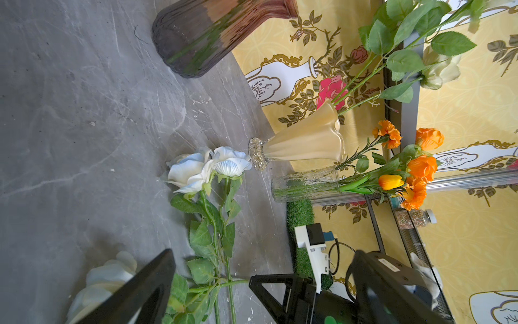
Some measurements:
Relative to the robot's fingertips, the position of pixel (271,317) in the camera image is lower.
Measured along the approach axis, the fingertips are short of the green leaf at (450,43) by 256 mm.
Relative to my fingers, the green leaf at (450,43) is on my right.
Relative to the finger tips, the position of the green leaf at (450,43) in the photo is higher.
